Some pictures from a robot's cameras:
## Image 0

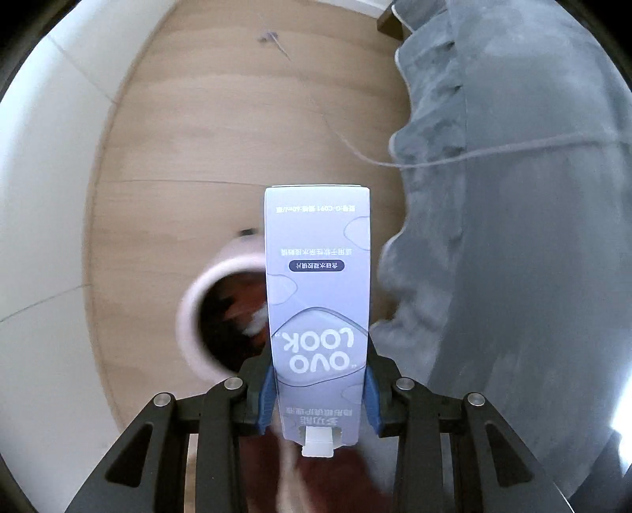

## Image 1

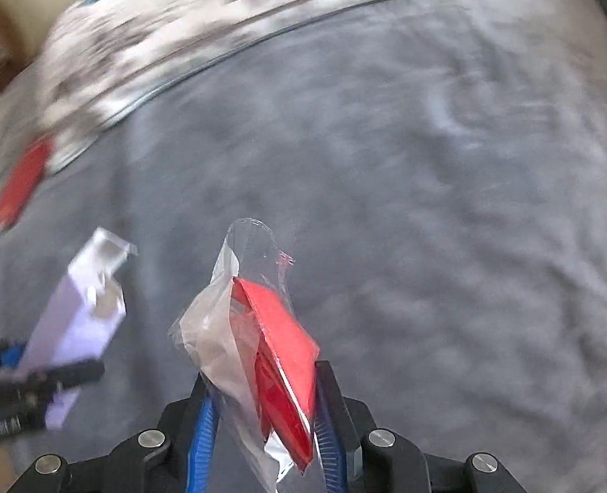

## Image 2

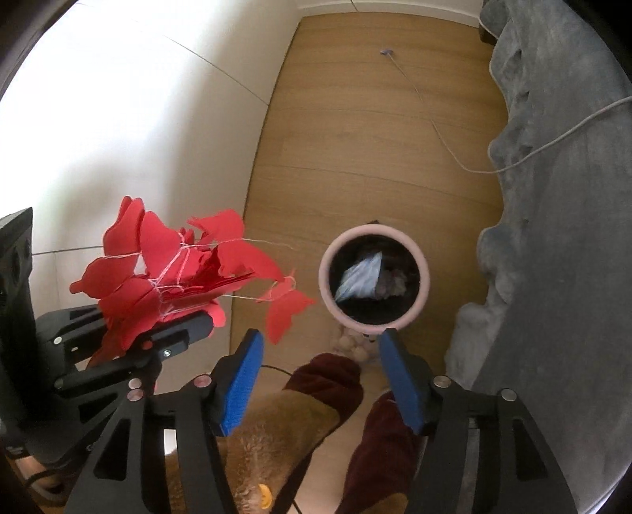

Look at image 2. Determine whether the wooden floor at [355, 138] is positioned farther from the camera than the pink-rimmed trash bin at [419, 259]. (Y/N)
Y
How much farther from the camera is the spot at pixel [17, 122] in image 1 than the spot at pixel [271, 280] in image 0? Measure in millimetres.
326 millimetres
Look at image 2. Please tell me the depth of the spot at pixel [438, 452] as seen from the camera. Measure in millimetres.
around 44 millimetres
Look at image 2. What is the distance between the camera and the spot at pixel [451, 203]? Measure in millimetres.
around 487 millimetres
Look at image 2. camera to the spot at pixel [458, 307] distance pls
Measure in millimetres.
around 500 millimetres
